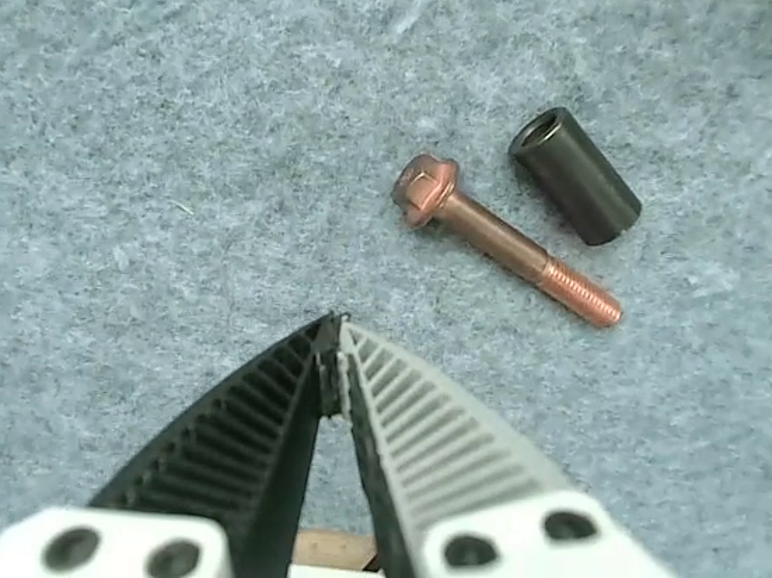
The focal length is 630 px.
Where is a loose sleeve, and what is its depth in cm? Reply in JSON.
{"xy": [575, 177], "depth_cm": 15.8}
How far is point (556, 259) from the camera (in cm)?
17.9
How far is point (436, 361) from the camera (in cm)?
19.4
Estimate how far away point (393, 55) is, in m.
0.16
